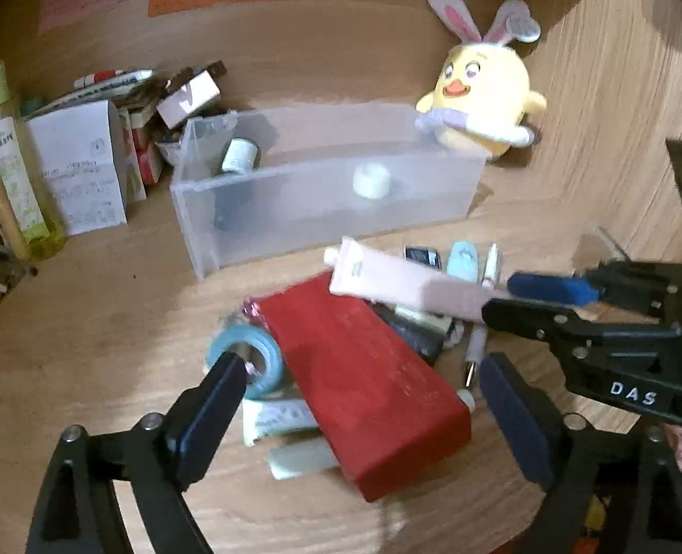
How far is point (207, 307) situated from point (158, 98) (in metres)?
0.271

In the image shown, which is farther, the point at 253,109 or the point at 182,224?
the point at 253,109

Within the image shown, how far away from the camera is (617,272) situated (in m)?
0.140

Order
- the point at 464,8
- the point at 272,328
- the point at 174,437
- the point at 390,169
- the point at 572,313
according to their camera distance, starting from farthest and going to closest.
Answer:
the point at 464,8, the point at 390,169, the point at 272,328, the point at 572,313, the point at 174,437

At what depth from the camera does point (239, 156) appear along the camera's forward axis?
270 millimetres

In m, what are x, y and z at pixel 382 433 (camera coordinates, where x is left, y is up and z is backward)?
(-0.015, -0.060, -0.112)

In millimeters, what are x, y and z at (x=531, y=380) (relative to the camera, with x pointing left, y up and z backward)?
(-120, -67, -169)

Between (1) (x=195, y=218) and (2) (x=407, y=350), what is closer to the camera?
(2) (x=407, y=350)

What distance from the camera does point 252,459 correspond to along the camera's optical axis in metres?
0.137

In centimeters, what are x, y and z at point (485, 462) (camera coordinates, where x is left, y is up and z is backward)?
(-7.4, -9.8, -13.5)

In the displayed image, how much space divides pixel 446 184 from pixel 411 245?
0.063 m

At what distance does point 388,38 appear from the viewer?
36.7 cm

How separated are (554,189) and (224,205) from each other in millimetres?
435

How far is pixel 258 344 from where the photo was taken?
0.160 m

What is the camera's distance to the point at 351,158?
0.682ft

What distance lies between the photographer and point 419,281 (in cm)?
18.6

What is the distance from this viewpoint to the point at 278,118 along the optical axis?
31.0 centimetres

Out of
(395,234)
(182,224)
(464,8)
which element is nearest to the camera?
(182,224)

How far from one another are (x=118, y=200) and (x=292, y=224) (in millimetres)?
199

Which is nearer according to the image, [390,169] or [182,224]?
[182,224]

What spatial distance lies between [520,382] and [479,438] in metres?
0.087

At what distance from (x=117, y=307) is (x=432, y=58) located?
0.524 meters

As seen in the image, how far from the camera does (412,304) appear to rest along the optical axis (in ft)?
0.602
